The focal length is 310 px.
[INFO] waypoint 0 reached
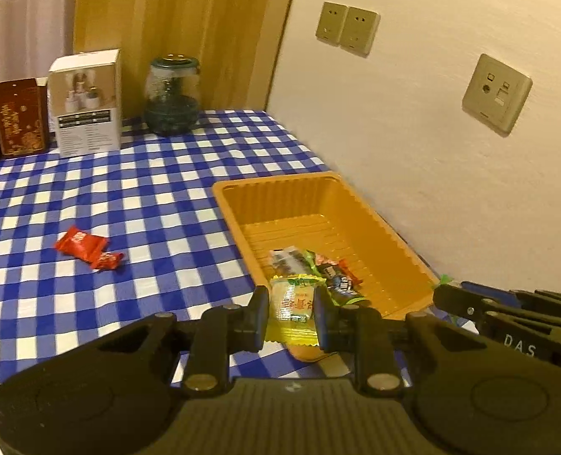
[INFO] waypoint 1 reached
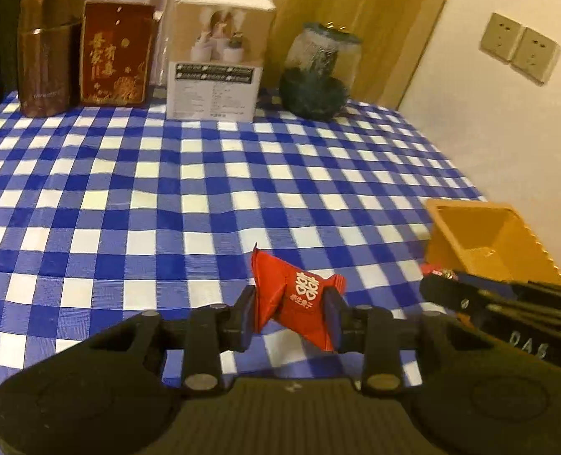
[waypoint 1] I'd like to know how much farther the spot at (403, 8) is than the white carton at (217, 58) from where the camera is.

~12.4 centimetres

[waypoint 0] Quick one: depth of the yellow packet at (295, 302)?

~13.9 centimetres

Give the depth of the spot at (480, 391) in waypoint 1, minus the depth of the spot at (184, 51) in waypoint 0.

-56.1 centimetres

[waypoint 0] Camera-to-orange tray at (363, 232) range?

~44.7 centimetres

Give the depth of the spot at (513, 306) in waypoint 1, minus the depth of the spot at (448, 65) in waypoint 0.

-24.3 centimetres

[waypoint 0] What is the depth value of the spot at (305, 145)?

~71.3 centimetres

